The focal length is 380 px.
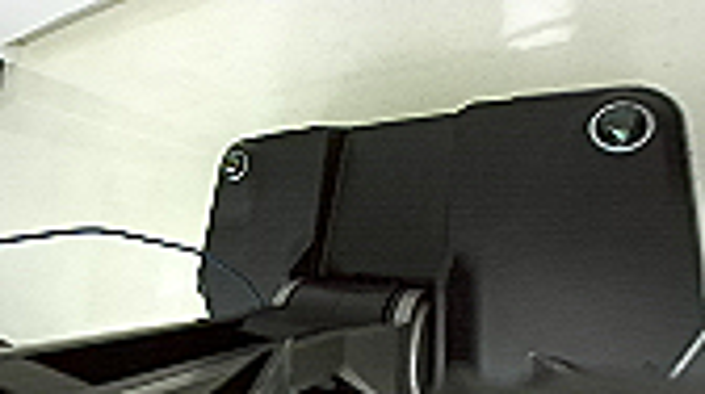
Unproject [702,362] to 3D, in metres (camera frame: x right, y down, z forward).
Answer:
(0.308, 0.146, 0.331)

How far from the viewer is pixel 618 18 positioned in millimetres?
668

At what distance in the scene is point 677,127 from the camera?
1.219 ft

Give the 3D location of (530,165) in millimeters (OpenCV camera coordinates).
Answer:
(200, -35, 424)

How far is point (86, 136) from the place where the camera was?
56.51 inches

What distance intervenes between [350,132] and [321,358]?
41.0cm

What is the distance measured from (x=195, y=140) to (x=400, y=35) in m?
0.67

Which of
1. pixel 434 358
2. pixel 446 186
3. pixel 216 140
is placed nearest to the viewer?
pixel 434 358

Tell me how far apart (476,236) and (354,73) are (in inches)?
23.50

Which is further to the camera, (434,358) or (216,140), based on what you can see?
(216,140)

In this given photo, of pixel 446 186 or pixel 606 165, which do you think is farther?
pixel 446 186

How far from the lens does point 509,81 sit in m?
0.74

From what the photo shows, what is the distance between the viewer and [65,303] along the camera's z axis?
1353mm

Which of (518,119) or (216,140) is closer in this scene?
(518,119)

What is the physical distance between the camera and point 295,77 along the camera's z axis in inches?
38.63

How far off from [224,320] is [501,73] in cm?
68.0

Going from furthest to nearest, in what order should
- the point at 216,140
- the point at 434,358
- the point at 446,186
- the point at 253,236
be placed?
the point at 216,140 → the point at 253,236 → the point at 446,186 → the point at 434,358

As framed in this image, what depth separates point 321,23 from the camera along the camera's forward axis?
38.24 inches

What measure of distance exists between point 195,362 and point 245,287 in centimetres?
37.7

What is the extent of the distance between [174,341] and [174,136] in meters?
1.04

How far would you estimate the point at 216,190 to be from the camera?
67.2cm

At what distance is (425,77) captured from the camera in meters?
0.82

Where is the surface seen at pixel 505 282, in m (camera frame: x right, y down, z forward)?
(0.165, 0.093, 0.407)
